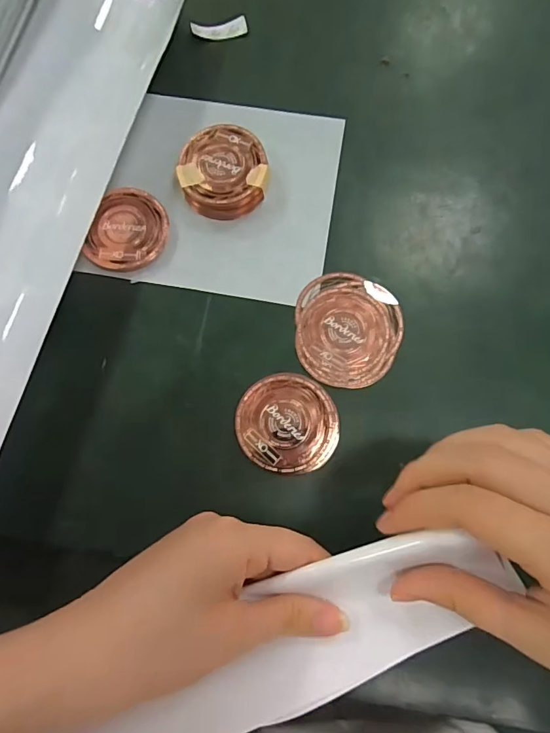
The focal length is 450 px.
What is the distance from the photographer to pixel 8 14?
31.8 cm

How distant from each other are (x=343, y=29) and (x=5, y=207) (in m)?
0.292

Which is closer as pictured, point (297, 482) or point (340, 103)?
point (297, 482)

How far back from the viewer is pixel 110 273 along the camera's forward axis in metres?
0.303

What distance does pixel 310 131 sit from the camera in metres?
0.336

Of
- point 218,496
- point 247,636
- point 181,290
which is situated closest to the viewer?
point 247,636

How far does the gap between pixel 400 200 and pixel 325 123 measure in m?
0.084

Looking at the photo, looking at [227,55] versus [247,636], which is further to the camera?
[227,55]

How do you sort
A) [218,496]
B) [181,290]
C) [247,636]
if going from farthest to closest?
[181,290], [218,496], [247,636]

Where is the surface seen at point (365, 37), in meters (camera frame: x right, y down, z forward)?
(0.071, -0.261, 0.356)

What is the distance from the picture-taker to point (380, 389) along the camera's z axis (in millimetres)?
294

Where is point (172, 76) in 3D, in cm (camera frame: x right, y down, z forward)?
(-7.7, -21.8, 33.8)

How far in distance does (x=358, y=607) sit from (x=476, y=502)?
3.28 inches

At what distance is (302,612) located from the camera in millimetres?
209

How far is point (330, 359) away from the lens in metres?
0.295

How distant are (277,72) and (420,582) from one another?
0.361 meters

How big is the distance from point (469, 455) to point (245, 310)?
16.9 cm

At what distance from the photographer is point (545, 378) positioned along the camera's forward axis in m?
0.298

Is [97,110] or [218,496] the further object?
[97,110]

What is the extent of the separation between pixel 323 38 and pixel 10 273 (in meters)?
0.298

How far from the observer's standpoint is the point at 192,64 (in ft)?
1.131

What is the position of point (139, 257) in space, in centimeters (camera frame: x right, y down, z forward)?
(-9.3, -7.5, 30.8)

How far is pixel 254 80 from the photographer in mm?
345
